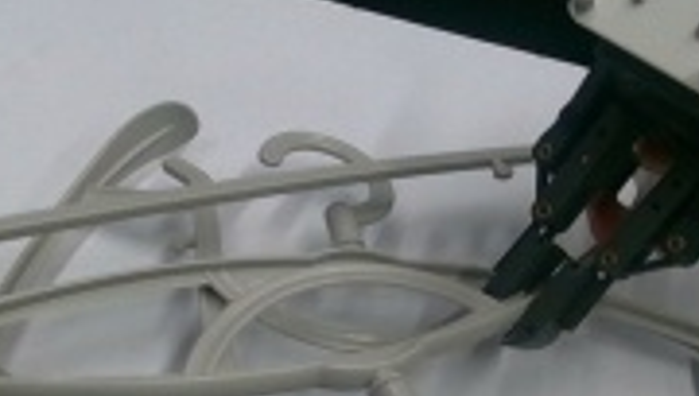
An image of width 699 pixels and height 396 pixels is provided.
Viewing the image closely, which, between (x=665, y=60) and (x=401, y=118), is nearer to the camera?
(x=665, y=60)

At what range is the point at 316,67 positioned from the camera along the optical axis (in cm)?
50.9

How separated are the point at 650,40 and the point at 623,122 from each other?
0.180ft

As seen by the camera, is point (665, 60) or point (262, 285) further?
point (262, 285)

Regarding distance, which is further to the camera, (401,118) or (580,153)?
(401,118)

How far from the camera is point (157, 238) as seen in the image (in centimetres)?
37.3

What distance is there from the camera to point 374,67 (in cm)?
51.9

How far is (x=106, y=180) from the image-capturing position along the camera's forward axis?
37.8cm

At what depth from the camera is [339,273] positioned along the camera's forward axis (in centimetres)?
33.6

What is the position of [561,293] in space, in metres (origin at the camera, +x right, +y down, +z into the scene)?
(0.074, 0.034, 0.306)

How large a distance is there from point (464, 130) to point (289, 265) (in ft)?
0.595

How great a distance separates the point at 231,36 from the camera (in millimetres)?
521

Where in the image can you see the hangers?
(231,382)

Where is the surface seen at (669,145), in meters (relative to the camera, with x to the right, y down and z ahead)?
(0.111, -0.018, 0.306)

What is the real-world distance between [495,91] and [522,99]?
0.66 inches

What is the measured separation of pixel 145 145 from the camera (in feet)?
1.308

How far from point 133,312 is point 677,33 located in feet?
0.724

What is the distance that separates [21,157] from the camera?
15.79 inches
